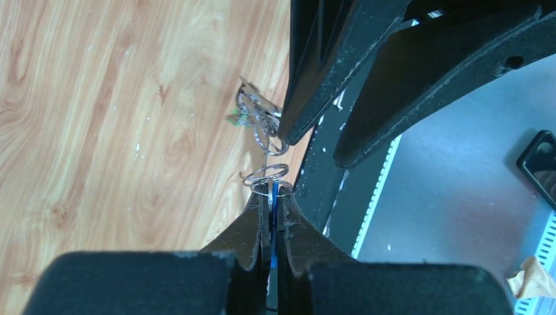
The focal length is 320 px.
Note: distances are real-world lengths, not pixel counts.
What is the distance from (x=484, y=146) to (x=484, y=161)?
0.082 feet

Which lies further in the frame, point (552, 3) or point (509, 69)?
point (509, 69)

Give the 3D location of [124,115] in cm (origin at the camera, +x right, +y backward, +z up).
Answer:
(-19.0, -38.6, 5.2)

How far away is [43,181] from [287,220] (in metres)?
0.396

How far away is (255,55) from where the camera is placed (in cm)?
41.2

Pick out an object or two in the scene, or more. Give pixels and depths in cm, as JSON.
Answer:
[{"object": "green key", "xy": [235, 118], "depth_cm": 41.6}, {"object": "phone", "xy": [550, 172], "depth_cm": 52.6}, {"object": "blue key", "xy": [273, 222], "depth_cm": 10.3}]

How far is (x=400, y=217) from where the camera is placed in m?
0.486

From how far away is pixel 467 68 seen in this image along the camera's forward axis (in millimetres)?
116

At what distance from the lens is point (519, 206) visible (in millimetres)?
537

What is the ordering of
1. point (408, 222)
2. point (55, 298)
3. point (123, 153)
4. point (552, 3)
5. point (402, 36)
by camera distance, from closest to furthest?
point (55, 298) < point (552, 3) < point (402, 36) < point (123, 153) < point (408, 222)

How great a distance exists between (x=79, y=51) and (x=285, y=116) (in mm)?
343

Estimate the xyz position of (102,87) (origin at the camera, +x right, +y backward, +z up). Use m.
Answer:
(-0.213, -0.376, 0.085)

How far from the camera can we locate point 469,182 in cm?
50.6

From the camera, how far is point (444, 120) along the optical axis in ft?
1.583

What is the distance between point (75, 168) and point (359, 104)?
36.6 cm

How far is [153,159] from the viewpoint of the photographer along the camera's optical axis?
1.311ft

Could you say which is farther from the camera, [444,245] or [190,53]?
[444,245]

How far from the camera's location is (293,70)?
5.77 inches
